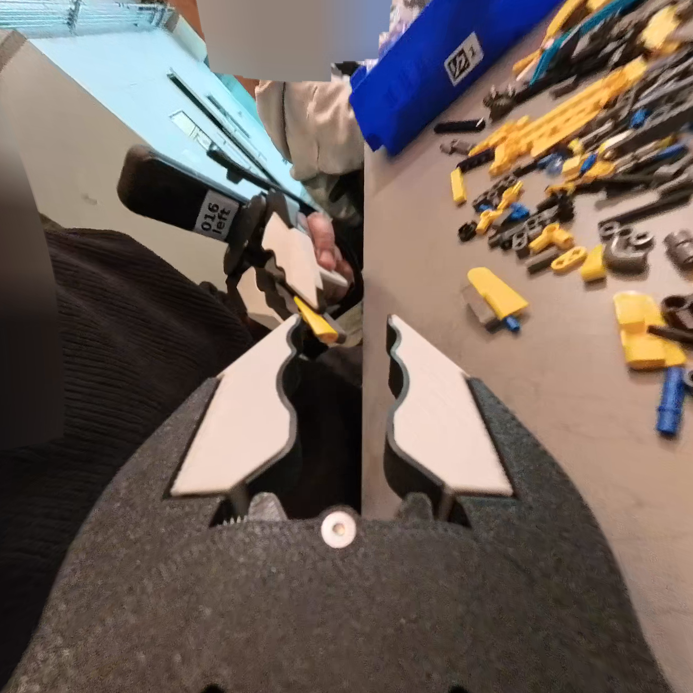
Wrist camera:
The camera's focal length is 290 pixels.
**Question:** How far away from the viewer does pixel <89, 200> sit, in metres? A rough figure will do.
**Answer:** About 3.41 metres.

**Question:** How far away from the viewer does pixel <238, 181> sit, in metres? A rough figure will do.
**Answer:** About 1.06 metres.

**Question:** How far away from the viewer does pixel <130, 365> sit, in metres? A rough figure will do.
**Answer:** About 0.22 metres.

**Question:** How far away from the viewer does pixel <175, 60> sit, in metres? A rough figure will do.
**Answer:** About 4.29 metres.

